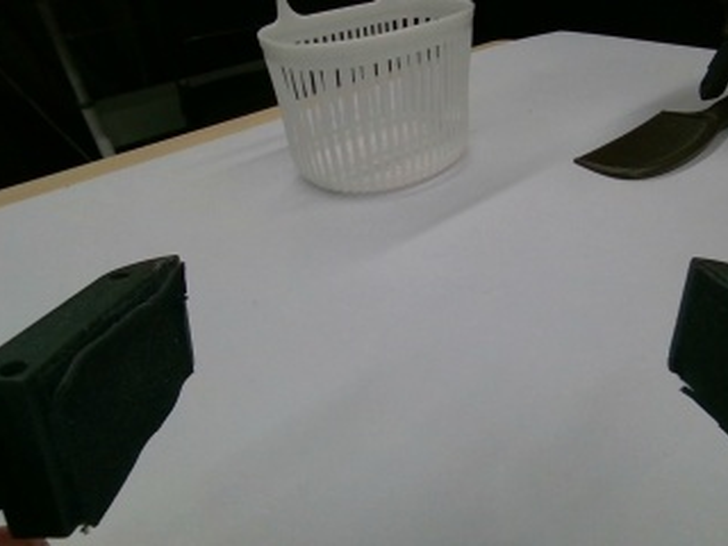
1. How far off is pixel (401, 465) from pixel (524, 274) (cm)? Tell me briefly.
Straight line: 11.8 cm.
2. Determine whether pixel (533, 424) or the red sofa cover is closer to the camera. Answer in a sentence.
I can't find the red sofa cover in this picture.
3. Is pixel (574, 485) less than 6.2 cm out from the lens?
nope
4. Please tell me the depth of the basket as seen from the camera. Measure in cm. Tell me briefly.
Looks like 28.5 cm.
